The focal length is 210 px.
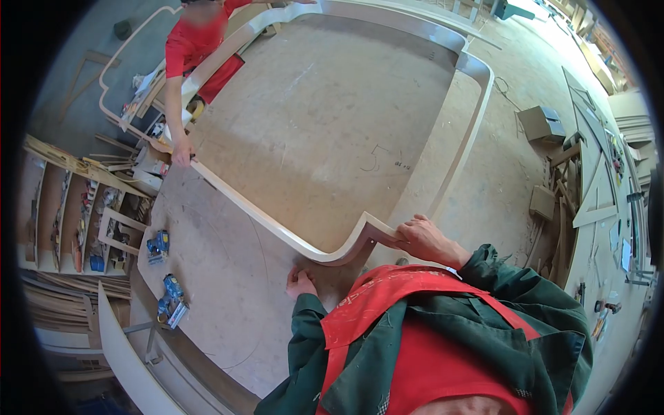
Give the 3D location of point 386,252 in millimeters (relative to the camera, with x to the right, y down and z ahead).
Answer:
(308, 236, 1371)

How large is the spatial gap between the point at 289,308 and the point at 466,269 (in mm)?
522

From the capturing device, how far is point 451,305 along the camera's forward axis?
0.240m

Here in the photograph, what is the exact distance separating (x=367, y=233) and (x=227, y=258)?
19.55 inches

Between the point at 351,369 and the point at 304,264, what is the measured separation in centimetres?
45.8

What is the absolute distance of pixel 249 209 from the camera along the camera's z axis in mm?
567

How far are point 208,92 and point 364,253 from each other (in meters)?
1.418

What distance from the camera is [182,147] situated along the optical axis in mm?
581

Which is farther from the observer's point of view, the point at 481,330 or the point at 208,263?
the point at 208,263

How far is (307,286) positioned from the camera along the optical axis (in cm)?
55.2

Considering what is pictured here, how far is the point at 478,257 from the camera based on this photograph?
1.196 feet

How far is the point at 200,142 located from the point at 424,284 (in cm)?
101.2

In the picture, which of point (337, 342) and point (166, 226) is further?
point (166, 226)

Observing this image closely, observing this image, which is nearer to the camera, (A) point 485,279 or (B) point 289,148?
(A) point 485,279

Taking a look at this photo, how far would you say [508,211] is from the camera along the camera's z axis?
1347mm

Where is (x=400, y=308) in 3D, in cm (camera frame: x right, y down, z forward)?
(8.5, 12.9, 26.8)

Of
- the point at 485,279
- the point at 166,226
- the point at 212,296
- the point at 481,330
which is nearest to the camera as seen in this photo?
the point at 481,330

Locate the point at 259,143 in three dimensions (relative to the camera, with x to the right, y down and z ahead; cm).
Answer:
(-30.6, -27.9, 73.8)

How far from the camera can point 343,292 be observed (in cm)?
61.6

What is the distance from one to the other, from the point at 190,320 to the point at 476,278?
992mm

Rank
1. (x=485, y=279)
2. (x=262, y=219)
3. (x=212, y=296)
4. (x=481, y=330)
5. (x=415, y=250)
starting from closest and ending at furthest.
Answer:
(x=481, y=330) → (x=485, y=279) → (x=415, y=250) → (x=262, y=219) → (x=212, y=296)

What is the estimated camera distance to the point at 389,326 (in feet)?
0.768

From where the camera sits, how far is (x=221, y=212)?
2.306ft
